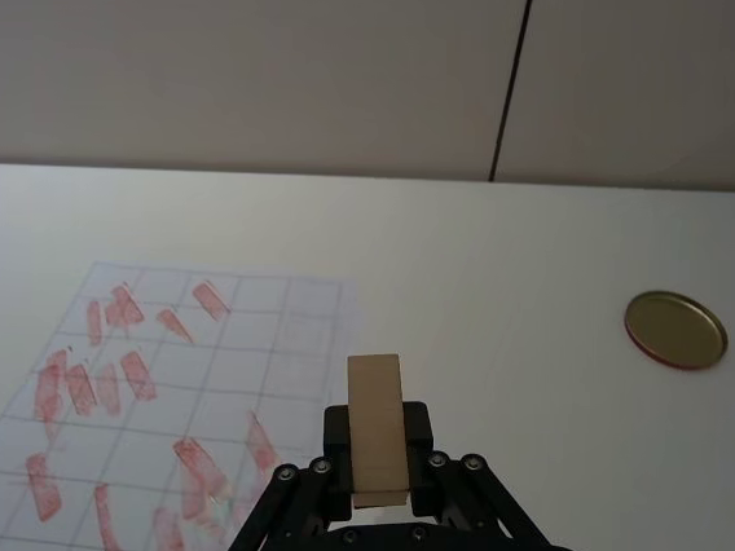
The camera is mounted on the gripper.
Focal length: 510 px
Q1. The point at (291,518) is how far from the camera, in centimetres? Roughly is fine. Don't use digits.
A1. thirteen centimetres

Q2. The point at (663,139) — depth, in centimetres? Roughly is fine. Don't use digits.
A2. forty-five centimetres

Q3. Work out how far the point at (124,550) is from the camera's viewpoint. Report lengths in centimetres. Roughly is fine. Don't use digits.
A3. twenty-six centimetres

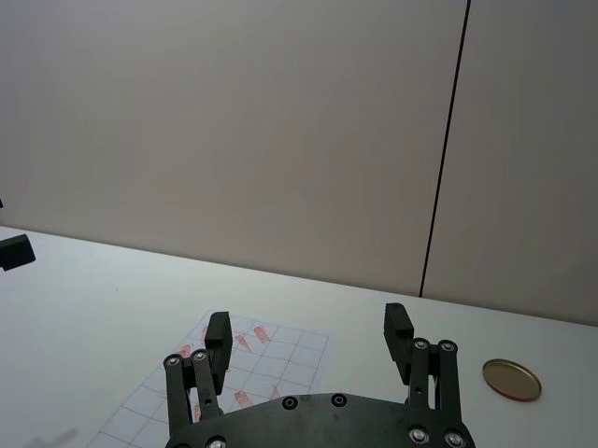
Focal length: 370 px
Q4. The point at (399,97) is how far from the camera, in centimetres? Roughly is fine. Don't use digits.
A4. fifty-four centimetres

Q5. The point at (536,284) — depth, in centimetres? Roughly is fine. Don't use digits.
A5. fifty-nine centimetres

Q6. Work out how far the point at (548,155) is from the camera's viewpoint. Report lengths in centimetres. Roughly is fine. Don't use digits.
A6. fifty-one centimetres

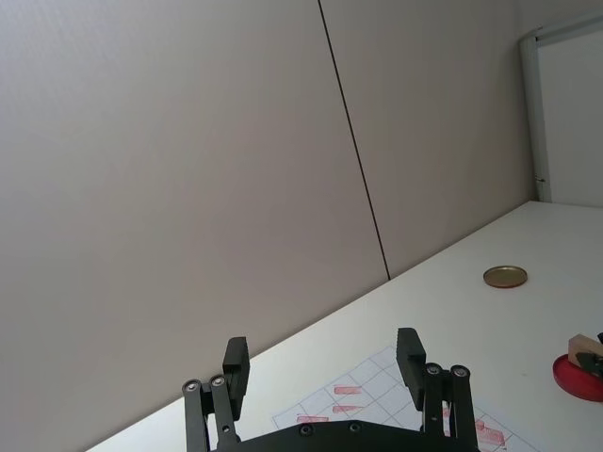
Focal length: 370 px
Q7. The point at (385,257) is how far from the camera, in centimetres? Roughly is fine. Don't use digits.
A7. seventy-two centimetres

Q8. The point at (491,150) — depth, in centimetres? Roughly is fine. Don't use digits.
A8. eighty-three centimetres

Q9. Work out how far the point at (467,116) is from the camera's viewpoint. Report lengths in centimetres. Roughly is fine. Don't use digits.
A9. seventy-eight centimetres

